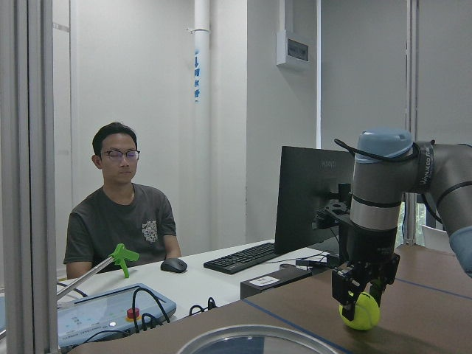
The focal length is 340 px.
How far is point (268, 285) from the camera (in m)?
0.935
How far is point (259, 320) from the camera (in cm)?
65.1
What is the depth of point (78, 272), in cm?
131.8
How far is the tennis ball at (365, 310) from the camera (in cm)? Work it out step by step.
Physical span ≈ 6.5 cm
Edge pixels: (345, 322), (377, 304)
Span in pixels = √((377 − 345)² + (322 − 304)²) = 37 px
Depth = focal length × physical span ÷ span in pixels = 340 × 6.5 ÷ 37 = 59.7 cm
